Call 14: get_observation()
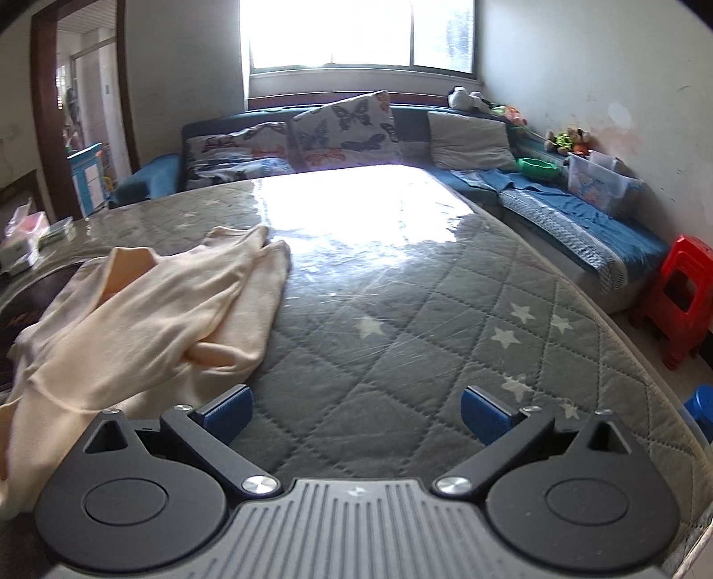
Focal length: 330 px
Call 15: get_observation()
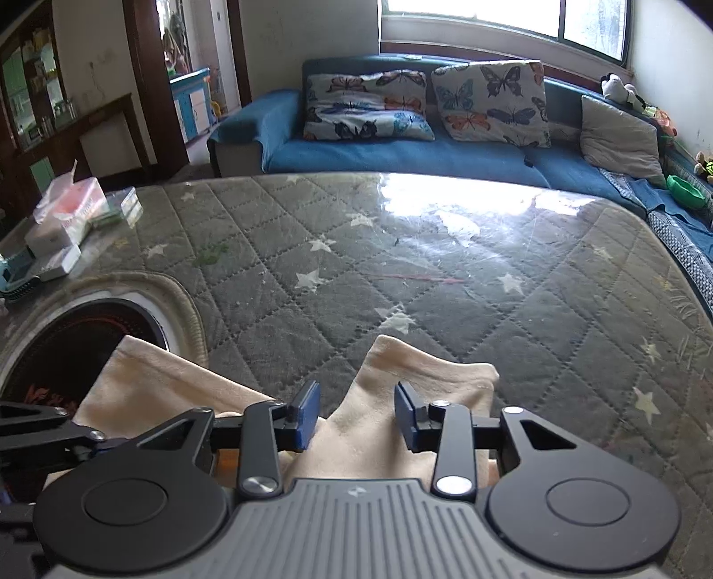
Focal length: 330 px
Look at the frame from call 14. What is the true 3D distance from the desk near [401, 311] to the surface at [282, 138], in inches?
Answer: Around 71.4 inches.
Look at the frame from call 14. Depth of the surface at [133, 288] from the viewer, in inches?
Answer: The depth is 9.0 inches.
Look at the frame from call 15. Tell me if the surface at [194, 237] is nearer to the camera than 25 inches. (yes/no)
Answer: yes
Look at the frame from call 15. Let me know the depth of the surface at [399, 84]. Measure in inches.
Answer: The camera is 52.8 inches from the surface at [399, 84].
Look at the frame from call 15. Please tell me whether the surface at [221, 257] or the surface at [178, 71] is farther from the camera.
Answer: the surface at [178, 71]
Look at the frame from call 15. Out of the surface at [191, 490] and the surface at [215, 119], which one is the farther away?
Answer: I'd go with the surface at [215, 119].
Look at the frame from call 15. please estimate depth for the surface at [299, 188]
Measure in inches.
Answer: Estimated at 13.9 inches.
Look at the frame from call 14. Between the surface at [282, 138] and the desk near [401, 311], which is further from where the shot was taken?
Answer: It would be the surface at [282, 138].
